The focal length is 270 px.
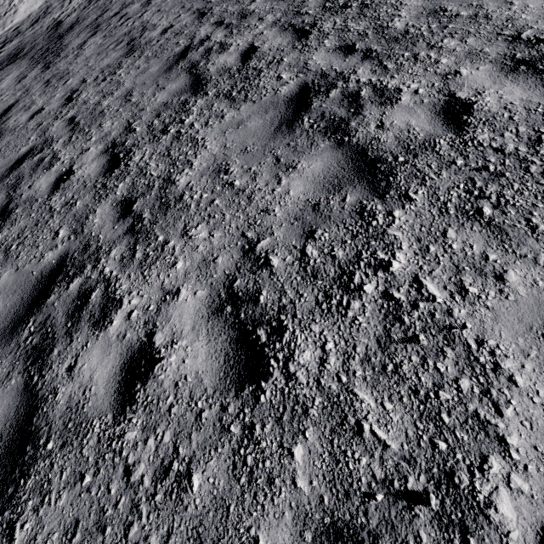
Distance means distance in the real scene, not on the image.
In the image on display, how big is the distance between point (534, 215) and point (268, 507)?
284 cm

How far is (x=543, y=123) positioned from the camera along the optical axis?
2.55 meters

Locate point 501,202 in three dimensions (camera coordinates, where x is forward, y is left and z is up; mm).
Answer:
(2264, -1906, 577)

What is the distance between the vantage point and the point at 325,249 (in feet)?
8.16

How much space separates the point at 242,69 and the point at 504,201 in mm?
4753

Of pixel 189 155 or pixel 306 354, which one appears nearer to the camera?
pixel 306 354

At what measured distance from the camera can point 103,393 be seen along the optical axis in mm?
2355

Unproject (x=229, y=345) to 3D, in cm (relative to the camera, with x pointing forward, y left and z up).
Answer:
(226, 35, -61)

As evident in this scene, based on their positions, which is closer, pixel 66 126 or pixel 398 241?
pixel 398 241

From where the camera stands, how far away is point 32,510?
2018 mm

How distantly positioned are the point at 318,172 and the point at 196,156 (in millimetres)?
1869

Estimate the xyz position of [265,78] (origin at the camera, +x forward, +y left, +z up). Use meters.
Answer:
(4.50, 0.11, 3.20)

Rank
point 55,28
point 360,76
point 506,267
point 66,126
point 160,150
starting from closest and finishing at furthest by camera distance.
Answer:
1. point 506,267
2. point 360,76
3. point 160,150
4. point 66,126
5. point 55,28

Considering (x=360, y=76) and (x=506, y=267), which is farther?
(x=360, y=76)

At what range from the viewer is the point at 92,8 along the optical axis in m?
11.8

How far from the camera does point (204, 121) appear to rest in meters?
4.33

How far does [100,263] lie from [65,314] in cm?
65

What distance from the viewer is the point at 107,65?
24.0ft

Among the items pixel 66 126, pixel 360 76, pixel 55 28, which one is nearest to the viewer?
pixel 360 76

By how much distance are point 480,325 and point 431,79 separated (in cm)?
313

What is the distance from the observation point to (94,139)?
5.12 metres

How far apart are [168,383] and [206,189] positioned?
228 centimetres

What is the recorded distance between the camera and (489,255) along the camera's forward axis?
207 cm
